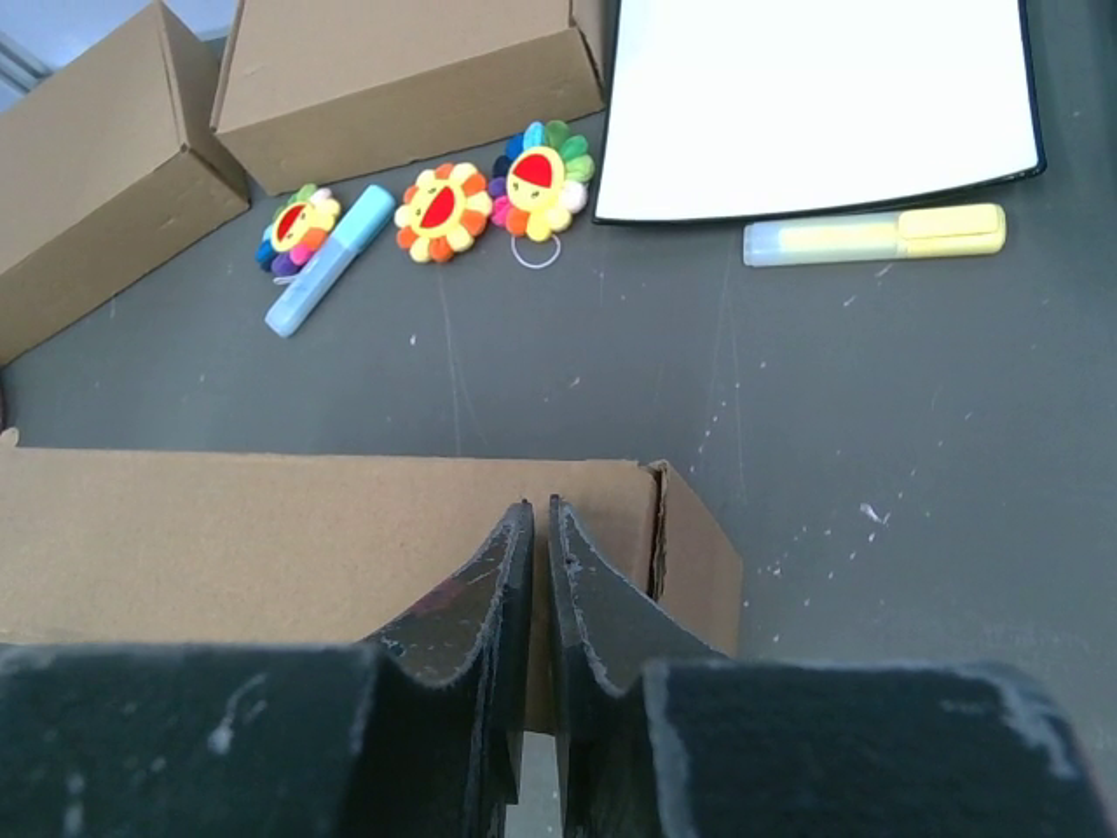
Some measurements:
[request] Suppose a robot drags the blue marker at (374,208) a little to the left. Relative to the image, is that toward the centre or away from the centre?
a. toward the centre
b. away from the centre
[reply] b
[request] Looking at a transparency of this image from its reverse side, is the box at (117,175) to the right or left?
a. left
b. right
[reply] b
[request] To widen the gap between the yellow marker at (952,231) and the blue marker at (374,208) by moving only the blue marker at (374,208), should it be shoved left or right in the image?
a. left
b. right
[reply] a
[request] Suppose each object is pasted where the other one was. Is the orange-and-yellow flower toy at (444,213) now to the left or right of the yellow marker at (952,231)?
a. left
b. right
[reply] b
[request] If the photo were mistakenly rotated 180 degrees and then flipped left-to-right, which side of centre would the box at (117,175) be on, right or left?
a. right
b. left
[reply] b
